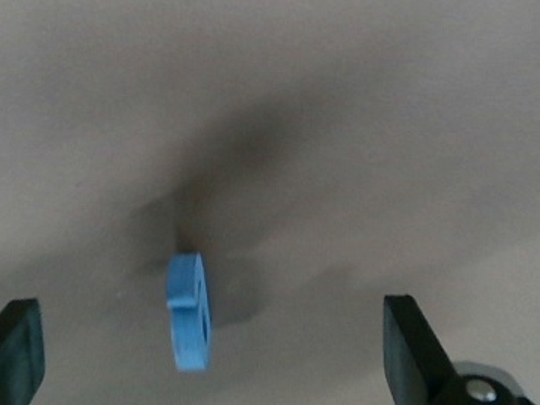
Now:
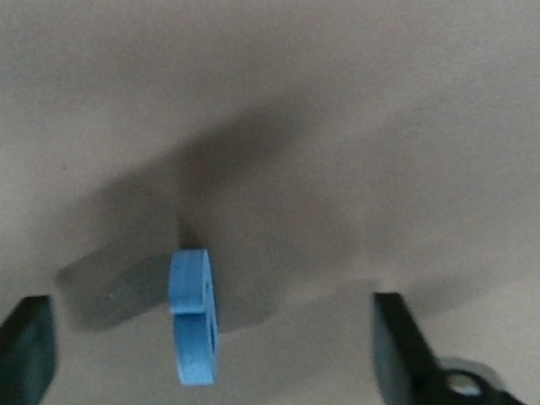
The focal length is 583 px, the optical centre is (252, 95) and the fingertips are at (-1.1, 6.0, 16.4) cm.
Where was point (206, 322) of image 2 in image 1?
[198, 315]
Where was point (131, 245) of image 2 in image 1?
[137, 249]
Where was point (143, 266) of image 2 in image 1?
[147, 267]
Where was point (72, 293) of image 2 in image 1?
[85, 293]
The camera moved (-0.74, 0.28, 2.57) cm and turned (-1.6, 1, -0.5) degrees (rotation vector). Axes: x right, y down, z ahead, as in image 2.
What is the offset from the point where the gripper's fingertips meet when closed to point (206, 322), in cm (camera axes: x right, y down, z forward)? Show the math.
Same point in image 1: (198, 315)
Lens distortion: small
Corrected for the turn = (198, 315) rotated by (1.6, -1, 0.5) degrees = (186, 296)
Parallax in y = 296 − 322 = -26 px
Pixels from centre = 296 − 95 = 201 px
Depth = (focal length × move down − pixels from centre × move ahead) / parallax = (583 × 0.28 − 201 × 2.57) / (-26) = (163.24 − 516.57) / (-26) = -353.33 / (-26) = 13.6 cm
Right of the camera = (x − centre x) × depth / focal length = (206 − 252) × 13.6 / 583 = -1.1 cm
Down from the camera = (y − centre y) × depth / focal length = (322 − 95) × 13.6 / 583 = 5.3 cm
Offset = (right, down, depth) − fingertips = (-1.1, 5.3, 13.6) − (-1.1, 6.0, 16.4) = (0.0, -0.7, -2.8) cm
If I closed now, would that point be between the fingertips? maybe
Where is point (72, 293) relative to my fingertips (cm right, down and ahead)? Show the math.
Same point in image 1: (85, 293)
Lens distortion: small
Corrected for the turn = (85, 293) rotated by (1.6, -1, 0.5) degrees = (74, 274)
Parallax in y = 274 − 293 = -19 px
Pixels from centre = 274 − 95 = 179 px
Depth = (focal length × move down − pixels from centre × move ahead) / parallax = (583 × 0.28 − 179 × 2.57) / (-19) = (163.24 − 460.03) / (-19) = -296.79 / (-19) = 15.6 cm
Right of the camera = (x − centre x) × depth / focal length = (72 − 252) × 15.6 / 583 = -4.8 cm
Down from the camera = (y − centre y) × depth / focal length = (293 − 95) × 15.6 / 583 = 5.3 cm
Offset = (right, down, depth) − fingertips = (-4.8, 5.3, 15.6) − (-1.1, 6.0, 16.4) = (-3.7, -0.7, -0.8) cm
If I closed now, would that point be between the fingertips? maybe
